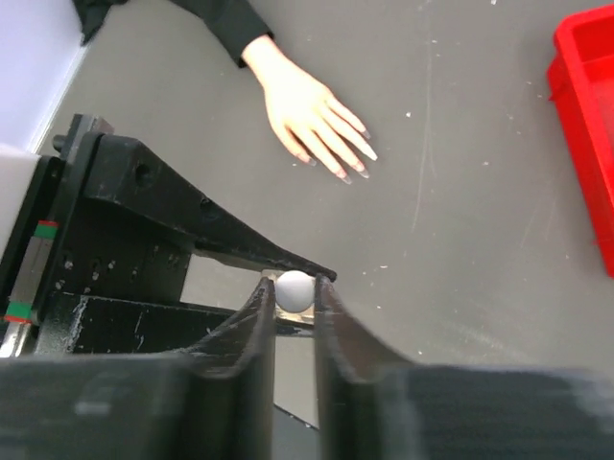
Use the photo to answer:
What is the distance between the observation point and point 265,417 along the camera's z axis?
0.274ft

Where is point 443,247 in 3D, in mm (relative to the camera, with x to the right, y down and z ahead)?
(164, 17, 449)

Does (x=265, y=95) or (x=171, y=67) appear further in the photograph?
(x=171, y=67)

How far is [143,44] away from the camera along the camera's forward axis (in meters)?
0.583

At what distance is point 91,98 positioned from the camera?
23.10 inches

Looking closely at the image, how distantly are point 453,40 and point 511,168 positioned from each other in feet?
0.615

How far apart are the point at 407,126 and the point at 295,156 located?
15.1cm

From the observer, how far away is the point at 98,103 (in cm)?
58.2

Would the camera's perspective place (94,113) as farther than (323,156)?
Yes

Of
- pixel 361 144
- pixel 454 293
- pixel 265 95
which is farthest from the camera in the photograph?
pixel 265 95

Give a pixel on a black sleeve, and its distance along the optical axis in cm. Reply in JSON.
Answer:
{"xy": [225, 23], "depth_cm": 49.4}

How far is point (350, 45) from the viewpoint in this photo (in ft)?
1.693

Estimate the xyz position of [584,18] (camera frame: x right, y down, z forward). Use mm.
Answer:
(286, -221, 383)

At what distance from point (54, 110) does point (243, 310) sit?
66.4cm

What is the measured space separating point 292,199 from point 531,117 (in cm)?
31.1

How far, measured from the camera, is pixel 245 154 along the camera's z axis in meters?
0.519

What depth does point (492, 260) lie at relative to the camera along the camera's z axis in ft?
1.431

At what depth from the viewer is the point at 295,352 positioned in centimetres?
46.3
